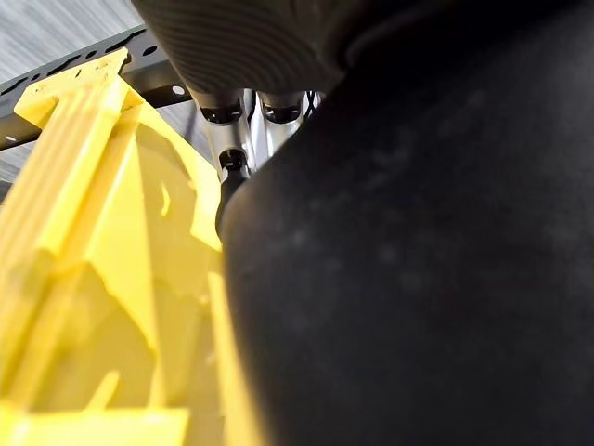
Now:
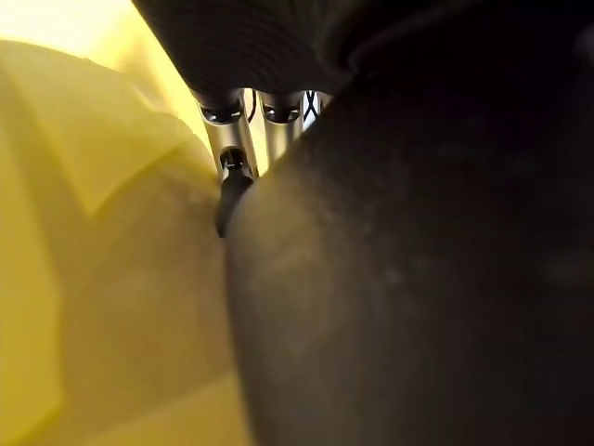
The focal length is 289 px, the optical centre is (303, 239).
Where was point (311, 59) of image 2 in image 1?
on the gripper
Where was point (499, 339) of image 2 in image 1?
on the gripper
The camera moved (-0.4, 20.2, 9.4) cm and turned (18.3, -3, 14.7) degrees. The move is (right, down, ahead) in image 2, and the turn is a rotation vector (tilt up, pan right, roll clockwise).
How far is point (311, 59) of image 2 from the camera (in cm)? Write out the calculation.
In image 1: it moves with the camera, so can't triangulate
Depth by eye ≈ 7.0 cm
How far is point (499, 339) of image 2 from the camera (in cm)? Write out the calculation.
In image 1: it moves with the camera, so can't triangulate
Depth by eye ≈ 3.9 cm
